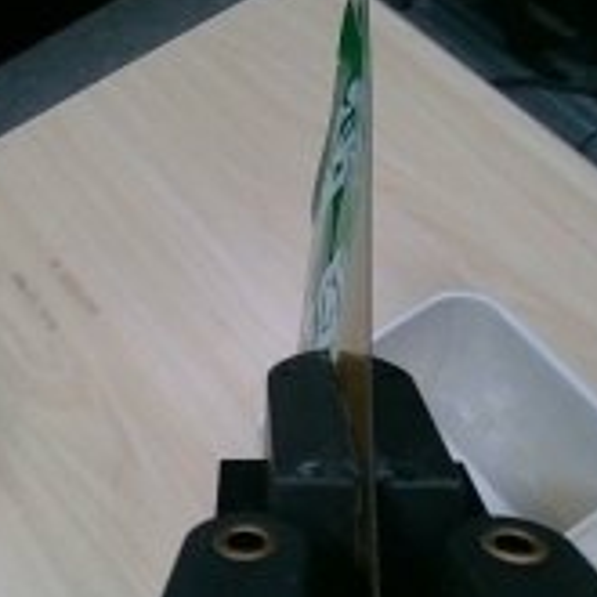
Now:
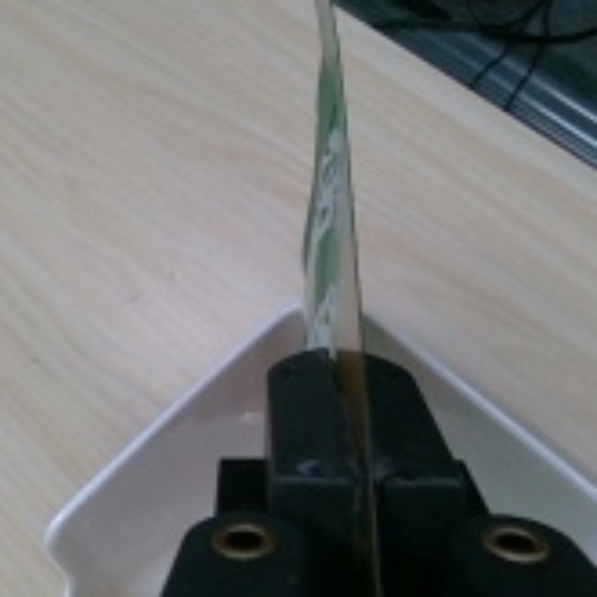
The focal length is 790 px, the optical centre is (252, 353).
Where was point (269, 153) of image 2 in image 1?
[415, 189]
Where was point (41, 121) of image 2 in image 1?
[239, 145]
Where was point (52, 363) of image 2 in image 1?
[235, 328]
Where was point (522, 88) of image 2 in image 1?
out of view
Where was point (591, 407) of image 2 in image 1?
out of view
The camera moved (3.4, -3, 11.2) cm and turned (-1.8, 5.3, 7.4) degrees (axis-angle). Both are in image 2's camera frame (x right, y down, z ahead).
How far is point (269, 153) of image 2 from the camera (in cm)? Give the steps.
In image 1: (415, 189)
Lens distortion: small
Corrected for the turn = (415, 189) rotated by (1.8, -5.3, -7.4) degrees = (317, 150)
Shift in x = 317 - 269 = 48 px
Pixels from centre = 317 - 252 = 65 px
Depth = (focal length * move right - pixels from centre * move ahead) / shift = (790 * 3.4 - 65 * 11.2) / 48 = (2686 - 728) / 48 = 1958 / 48 = 40.8 cm
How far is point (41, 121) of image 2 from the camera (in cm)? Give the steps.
In image 1: (239, 145)
Lens distortion: small
Corrected for the turn = (239, 145) rotated by (1.8, -5.3, -7.4) degrees = (137, 125)
Shift in x = 137 - 41 = 96 px
Pixels from centre = 137 - 252 = -115 px
Depth = (focal length * move right - pixels from centre * move ahead) / shift = (790 * 3.4 - (-115) * 11.2) / 96 = (2686 - (-1288)) / 96 = 3974 / 96 = 41.4 cm
